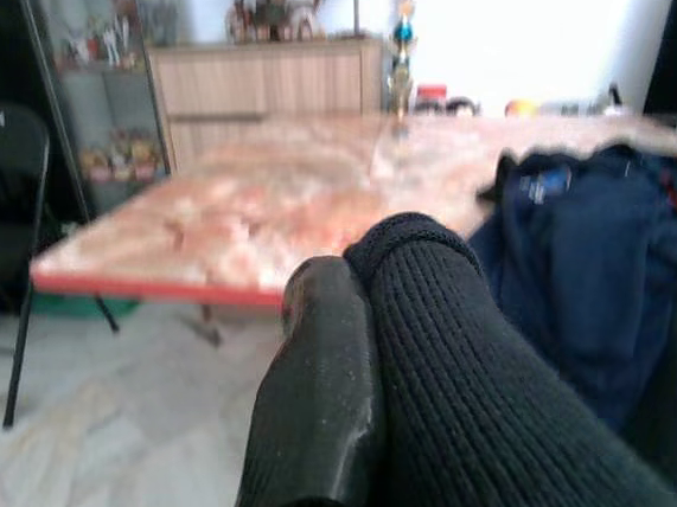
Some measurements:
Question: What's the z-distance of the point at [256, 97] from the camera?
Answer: About 123.4 cm

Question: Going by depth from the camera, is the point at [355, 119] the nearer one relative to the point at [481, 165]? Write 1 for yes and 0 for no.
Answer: 0

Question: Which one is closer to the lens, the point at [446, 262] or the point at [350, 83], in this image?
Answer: The point at [446, 262]

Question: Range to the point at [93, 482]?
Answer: About 105.8 cm

